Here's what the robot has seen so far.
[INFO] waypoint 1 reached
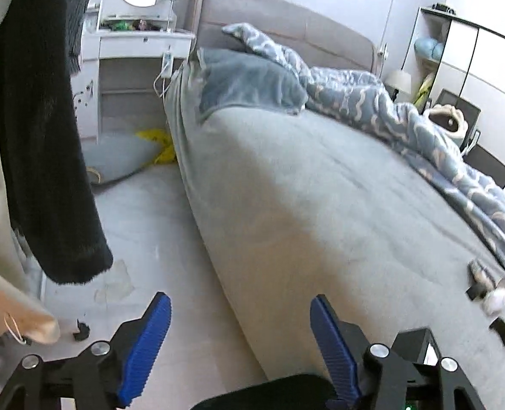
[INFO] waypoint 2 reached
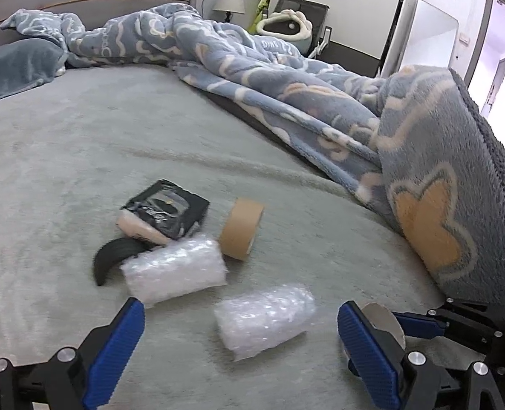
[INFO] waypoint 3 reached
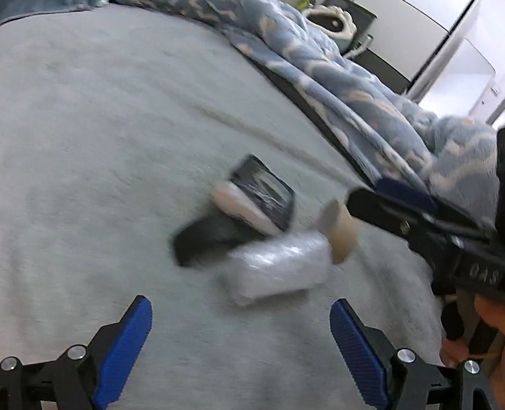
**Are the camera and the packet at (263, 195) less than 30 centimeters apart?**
yes

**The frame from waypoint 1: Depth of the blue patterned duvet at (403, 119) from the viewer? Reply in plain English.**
The camera is separated from the blue patterned duvet at (403, 119) by 85.0 centimeters.

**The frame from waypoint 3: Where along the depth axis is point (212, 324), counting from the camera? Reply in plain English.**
Point (212, 324) sits 13.2 centimeters from the camera.

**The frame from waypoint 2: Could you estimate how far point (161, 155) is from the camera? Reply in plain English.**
The depth at point (161, 155) is 30.4 centimeters.

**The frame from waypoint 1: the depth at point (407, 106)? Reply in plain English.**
The camera sees point (407, 106) at a depth of 86.0 centimeters.

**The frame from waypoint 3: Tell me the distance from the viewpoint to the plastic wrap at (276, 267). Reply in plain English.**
Looking through the camera, the plastic wrap at (276, 267) is about 14.1 centimeters away.

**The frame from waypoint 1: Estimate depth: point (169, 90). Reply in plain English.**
The camera's distance to point (169, 90) comes out to 121.5 centimeters.

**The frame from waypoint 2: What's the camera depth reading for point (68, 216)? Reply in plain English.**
The camera sees point (68, 216) at a depth of 20.2 centimeters.

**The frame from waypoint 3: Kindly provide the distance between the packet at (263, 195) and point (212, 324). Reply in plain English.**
Going straight from the packet at (263, 195) to point (212, 324) covers 8.7 centimeters.

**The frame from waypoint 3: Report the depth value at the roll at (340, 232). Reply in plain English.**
As far as I can tell, the roll at (340, 232) is 17.4 centimeters from the camera.

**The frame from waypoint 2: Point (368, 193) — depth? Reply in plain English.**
Point (368, 193) has a depth from the camera of 30.5 centimeters.

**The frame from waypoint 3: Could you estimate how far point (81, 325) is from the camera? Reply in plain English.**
The depth of point (81, 325) is 10.0 centimeters.

